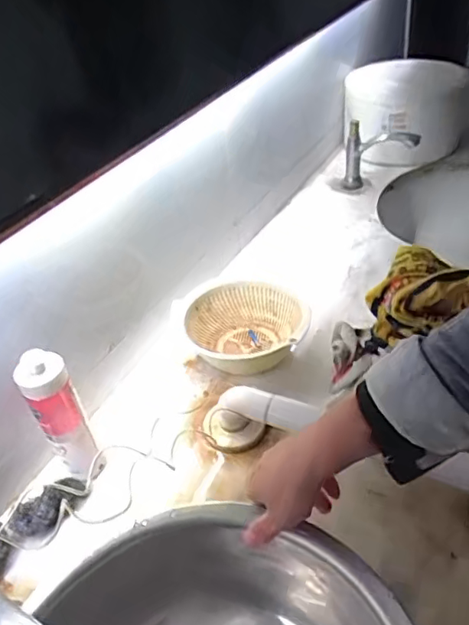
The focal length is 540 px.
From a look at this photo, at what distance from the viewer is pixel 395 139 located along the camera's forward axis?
1040mm

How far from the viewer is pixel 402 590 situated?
0.506 m

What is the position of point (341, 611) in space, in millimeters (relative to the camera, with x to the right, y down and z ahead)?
(92, 258, 461)

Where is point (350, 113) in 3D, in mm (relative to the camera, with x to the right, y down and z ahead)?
(267, -459, 1256)

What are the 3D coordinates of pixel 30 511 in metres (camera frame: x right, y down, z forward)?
(-0.218, 0.213, 0.581)

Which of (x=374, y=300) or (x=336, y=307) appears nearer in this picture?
(x=374, y=300)

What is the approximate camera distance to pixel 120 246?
873 mm

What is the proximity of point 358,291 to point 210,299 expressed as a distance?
0.233 m

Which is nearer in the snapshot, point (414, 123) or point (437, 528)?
point (437, 528)

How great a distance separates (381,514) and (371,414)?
0.842ft

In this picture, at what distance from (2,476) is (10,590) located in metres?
0.117

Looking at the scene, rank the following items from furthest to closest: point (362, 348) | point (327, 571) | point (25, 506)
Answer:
point (362, 348), point (25, 506), point (327, 571)

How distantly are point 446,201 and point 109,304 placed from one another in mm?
691

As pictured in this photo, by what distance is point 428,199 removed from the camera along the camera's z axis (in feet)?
3.607

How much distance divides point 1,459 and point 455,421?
1.561ft

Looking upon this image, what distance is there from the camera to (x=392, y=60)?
47.62 inches

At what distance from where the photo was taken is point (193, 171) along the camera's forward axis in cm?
98.4

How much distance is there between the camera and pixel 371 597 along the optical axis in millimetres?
435

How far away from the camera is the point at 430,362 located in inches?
13.94

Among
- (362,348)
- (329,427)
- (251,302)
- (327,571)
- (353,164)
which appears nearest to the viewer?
(329,427)

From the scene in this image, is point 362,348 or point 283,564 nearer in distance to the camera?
point 283,564

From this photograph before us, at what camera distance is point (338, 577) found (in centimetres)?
46.1

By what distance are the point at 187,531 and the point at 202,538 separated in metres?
0.016
